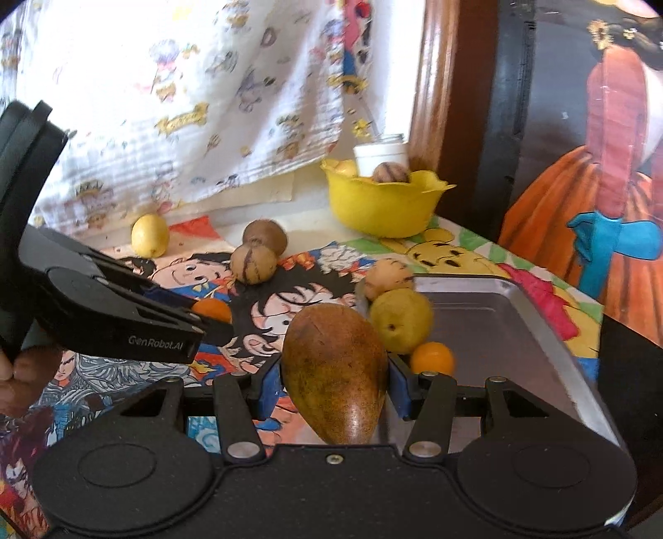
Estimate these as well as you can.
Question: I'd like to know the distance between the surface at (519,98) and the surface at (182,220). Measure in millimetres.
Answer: 761

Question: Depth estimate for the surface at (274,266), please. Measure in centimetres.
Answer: 33.6

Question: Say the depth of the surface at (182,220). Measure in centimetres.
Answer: 41.7

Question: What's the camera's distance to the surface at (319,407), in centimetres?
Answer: 11.4

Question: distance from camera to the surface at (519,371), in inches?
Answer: 9.2

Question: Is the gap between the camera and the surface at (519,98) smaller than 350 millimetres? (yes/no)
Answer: no

